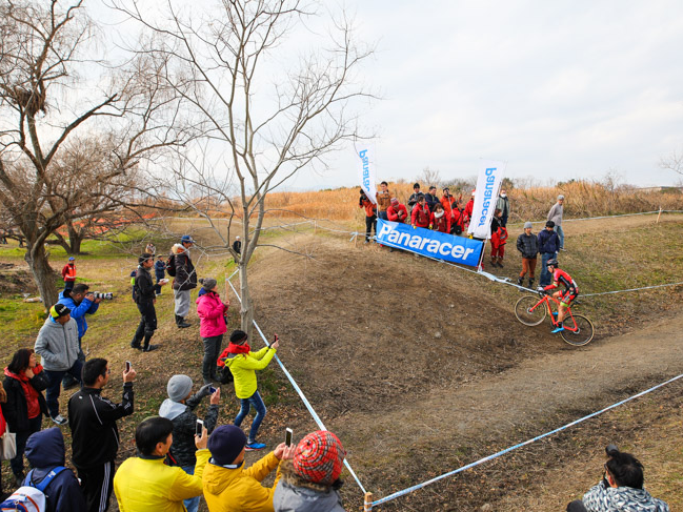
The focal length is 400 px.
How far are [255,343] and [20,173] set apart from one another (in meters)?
6.53

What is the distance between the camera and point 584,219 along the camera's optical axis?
67.0ft

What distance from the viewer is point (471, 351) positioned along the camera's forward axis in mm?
9330

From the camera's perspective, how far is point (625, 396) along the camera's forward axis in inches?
271

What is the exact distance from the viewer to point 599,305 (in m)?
11.9

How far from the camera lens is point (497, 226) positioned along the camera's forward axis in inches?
513

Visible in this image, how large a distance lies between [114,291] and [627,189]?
26447 mm

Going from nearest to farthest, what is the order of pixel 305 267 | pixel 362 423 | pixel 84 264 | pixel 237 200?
pixel 362 423
pixel 237 200
pixel 305 267
pixel 84 264

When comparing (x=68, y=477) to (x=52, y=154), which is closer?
(x=68, y=477)

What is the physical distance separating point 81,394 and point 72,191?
20.6ft

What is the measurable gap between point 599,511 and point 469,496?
2133mm

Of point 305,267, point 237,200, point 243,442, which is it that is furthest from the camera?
point 305,267

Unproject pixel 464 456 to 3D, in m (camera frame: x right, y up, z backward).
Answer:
(1.67, -2.72, -5.33)

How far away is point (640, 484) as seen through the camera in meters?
2.65

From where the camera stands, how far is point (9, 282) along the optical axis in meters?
14.8

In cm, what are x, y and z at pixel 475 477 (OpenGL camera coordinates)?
(166, -275, -487)

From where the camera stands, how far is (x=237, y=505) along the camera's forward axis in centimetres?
275

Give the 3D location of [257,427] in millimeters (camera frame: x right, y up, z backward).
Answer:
(-1175, -2402, -5606)

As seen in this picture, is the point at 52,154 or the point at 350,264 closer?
the point at 52,154

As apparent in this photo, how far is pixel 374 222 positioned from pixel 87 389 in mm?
11457

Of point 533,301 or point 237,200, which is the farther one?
point 533,301

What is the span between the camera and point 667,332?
10.1m

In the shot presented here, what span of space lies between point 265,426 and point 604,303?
36.2ft
